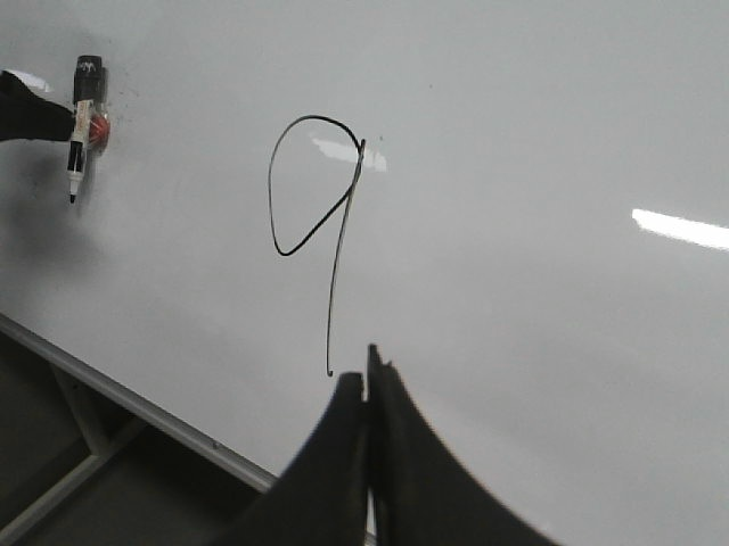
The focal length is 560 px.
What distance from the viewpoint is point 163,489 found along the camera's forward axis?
1.157 m

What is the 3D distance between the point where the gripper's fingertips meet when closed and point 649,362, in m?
0.272

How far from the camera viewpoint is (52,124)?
1.633 ft

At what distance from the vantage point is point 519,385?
369 mm

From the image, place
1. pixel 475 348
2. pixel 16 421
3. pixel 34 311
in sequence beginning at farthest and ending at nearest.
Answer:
1. pixel 16 421
2. pixel 34 311
3. pixel 475 348

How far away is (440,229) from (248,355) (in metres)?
0.202

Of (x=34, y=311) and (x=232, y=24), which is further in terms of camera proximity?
(x=34, y=311)

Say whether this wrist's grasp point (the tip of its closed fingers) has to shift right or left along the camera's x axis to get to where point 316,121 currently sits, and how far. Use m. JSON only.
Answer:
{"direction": "left", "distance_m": 0.038}

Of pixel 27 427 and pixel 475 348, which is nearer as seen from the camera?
pixel 475 348

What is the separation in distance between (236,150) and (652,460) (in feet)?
1.242

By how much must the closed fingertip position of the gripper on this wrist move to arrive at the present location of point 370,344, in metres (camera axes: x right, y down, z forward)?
(0.004, 0.032, 0.308)

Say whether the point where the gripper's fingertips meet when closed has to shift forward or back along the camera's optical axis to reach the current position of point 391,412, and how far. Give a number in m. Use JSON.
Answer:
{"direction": "back", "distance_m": 0.024}

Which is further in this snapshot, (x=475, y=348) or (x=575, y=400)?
(x=475, y=348)

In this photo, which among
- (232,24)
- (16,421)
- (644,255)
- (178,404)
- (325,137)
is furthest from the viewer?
(16,421)

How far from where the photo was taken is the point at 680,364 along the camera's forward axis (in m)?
0.323

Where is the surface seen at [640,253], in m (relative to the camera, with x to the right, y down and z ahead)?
(0.165, -0.004, 0.332)

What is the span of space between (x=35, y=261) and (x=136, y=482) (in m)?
0.737

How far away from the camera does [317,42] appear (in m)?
0.440

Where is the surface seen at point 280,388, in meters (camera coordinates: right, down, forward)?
(-0.066, 0.107, 0.465)

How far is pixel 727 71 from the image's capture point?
1.022 feet

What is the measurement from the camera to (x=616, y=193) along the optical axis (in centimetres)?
33.9

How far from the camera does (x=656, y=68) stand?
0.329 meters

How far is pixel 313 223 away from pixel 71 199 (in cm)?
27.7

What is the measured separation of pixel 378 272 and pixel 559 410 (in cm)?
15.5

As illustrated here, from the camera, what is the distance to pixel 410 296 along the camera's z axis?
407 mm

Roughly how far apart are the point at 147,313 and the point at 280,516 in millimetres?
508

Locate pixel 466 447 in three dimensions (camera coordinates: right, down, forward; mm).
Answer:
(73, 130, 391)
